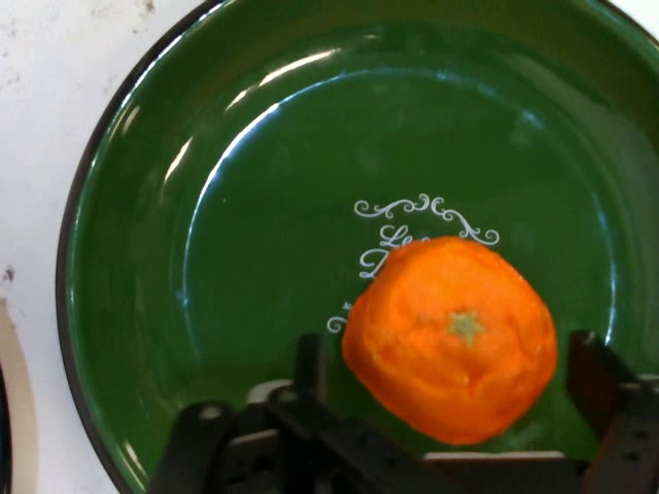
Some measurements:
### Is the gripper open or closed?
It is open.

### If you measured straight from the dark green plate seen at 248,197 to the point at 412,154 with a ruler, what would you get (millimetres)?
It comes to 64 mm.

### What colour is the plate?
The plate is green.

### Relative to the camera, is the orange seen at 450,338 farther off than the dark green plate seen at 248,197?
no

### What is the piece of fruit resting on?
The fruit is resting on a plate.

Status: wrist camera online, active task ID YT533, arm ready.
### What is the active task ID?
The active task ID is YT533.

